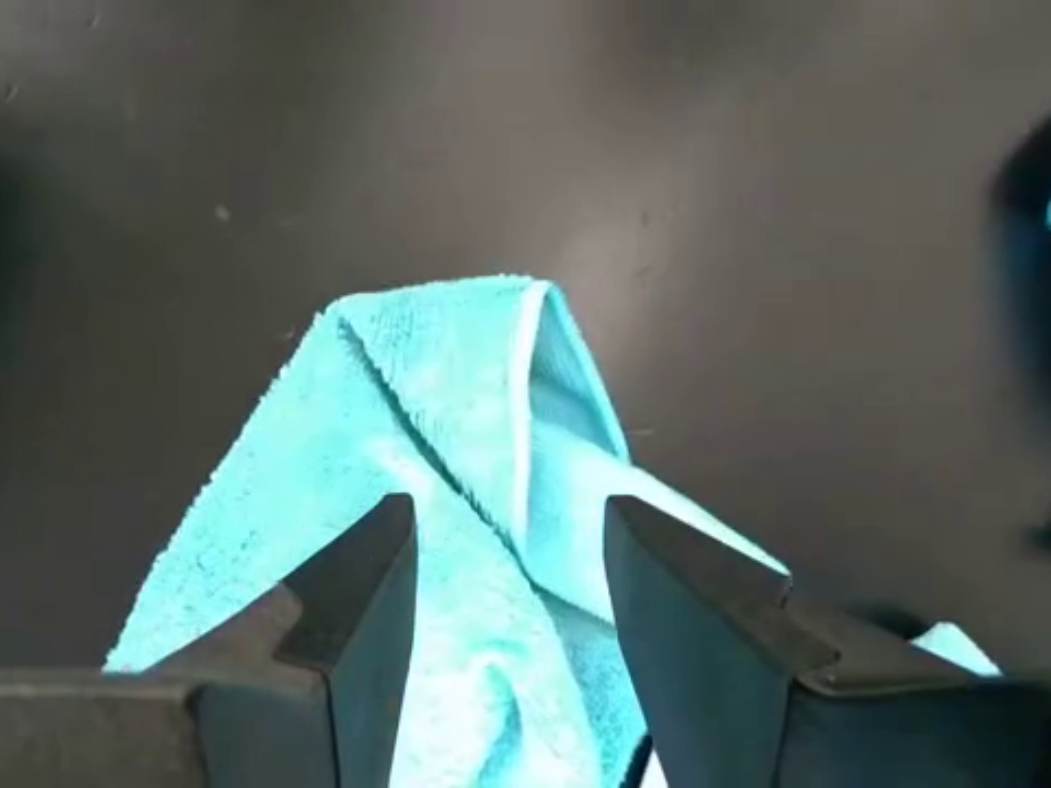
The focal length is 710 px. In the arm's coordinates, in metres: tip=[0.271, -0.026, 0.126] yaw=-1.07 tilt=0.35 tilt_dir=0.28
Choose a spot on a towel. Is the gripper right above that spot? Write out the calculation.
Towel: pixel (447, 373)
Where the gripper would land: (455, 463)
Offset right in the picture ≈ -0.003 m
Offset up in the picture ≈ 0.027 m
Picture right, in the arm's axes = (cos(yaw), sin(yaw)) = (cos(-1.07), sin(-1.07)) = (0.480, -0.877)
Picture up, in the arm's axes = (-sin(yaw), cos(yaw)) = (0.877, 0.480)
Move = offset right * picture right + offset up * picture up = -0.003 * (0.480, -0.877) + 0.027 * (0.877, 0.480) = (0.022, 0.016) m
Goal = tip + move = (0.271, -0.026) + (0.022, 0.016) = (0.293, -0.010) m
Distance to move = sqrt(0.022^2 + 0.016^2) = 0.027 m
Lined up (within 0.02 m)? 0.027 >= 0.02, so no
